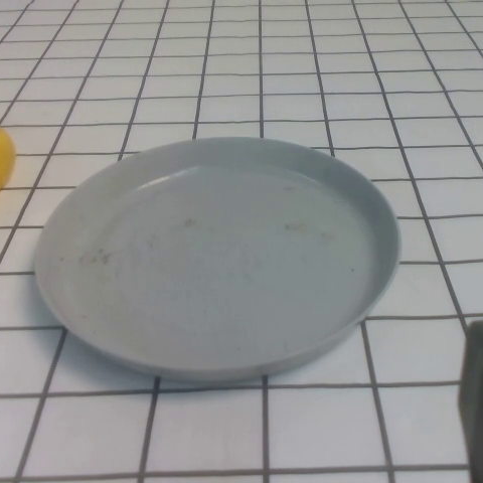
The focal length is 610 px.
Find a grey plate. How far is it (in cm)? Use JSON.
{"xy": [220, 259], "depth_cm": 34.0}
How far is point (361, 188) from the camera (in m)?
0.37
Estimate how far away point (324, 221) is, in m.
0.36
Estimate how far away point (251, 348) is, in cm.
29.1
